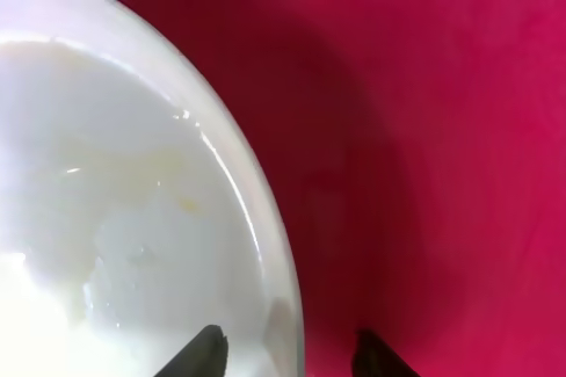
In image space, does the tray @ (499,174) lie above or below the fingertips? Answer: above
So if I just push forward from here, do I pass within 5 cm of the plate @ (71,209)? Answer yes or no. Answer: no
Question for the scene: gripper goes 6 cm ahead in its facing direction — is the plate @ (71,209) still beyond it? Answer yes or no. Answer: no
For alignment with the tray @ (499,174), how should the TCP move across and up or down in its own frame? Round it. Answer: 0.05 m to the right, 0.04 m up
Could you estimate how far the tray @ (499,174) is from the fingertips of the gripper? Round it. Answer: approx. 0.07 m
